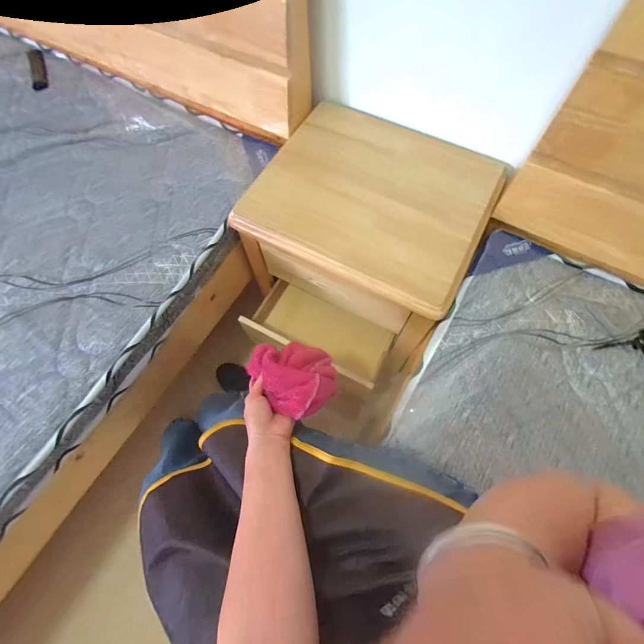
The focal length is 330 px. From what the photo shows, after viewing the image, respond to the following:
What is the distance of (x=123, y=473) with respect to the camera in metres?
0.962

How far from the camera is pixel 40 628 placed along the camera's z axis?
82.9cm

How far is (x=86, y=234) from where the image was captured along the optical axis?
66.9 cm

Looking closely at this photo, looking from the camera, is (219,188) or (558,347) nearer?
(558,347)

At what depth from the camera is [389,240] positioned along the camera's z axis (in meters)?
0.594

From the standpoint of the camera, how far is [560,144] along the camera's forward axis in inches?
20.13

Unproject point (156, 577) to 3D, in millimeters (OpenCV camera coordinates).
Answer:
(-201, 310, 404)

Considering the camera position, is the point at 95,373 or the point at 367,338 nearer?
the point at 95,373

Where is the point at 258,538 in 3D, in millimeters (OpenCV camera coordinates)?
(-65, 224, 344)

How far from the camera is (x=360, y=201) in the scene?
2.118 feet

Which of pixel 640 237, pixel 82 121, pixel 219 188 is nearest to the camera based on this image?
pixel 640 237

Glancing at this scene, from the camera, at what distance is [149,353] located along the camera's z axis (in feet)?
2.121

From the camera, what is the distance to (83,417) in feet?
1.848

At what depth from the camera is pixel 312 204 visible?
65.8 cm

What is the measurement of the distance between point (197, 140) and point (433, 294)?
64.4cm

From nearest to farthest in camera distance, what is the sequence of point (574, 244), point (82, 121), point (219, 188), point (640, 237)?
1. point (640, 237)
2. point (574, 244)
3. point (219, 188)
4. point (82, 121)

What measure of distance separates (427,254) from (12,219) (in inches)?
33.08

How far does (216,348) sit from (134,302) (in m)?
0.448

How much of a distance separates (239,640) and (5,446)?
1.584ft

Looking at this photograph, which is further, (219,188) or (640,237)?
(219,188)

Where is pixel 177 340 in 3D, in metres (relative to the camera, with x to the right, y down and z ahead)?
(-0.337, 0.043, 0.774)

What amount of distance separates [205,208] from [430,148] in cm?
47.6

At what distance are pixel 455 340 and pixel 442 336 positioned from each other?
23 mm
